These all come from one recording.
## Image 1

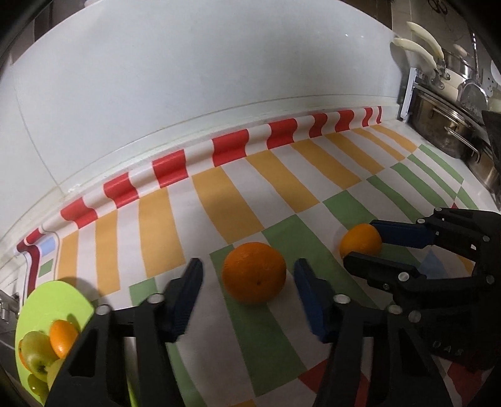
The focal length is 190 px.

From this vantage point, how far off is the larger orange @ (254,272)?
Approximately 0.106 meters.
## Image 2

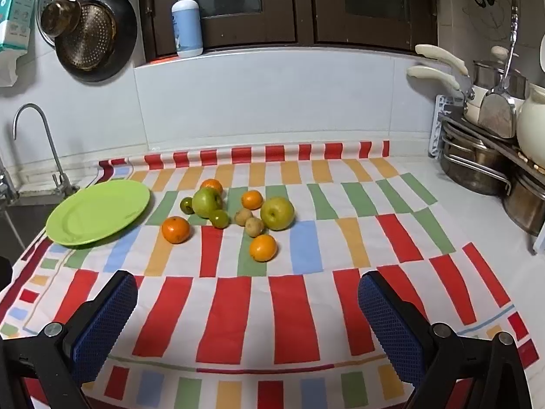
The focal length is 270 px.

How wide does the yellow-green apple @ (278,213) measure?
Approximately 0.048 meters.
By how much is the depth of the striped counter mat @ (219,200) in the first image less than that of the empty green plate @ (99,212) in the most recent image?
0.270 meters.
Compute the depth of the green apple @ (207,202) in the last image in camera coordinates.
Approximately 0.412 meters.
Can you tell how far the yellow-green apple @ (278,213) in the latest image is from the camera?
Approximately 0.375 meters.
